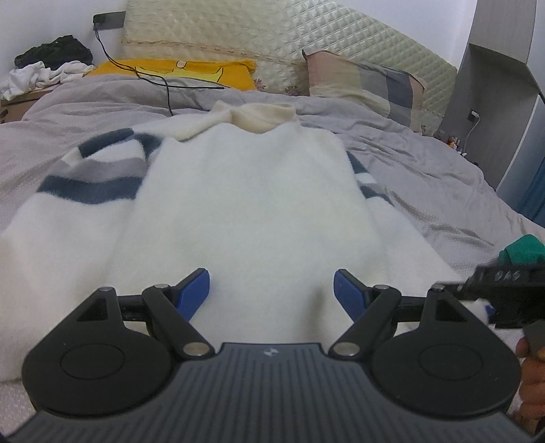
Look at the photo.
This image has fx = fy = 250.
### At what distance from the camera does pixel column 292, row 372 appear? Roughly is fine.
Looks like 5 cm.

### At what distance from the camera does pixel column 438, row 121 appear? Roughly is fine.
Looks like 124 cm.

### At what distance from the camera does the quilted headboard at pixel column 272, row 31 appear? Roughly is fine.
Looks like 88 cm.

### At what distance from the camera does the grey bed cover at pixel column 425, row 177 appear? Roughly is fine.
Looks like 62 cm.

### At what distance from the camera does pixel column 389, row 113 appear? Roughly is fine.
Looks like 101 cm.

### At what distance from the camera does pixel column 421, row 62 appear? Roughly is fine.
Looks like 101 cm.

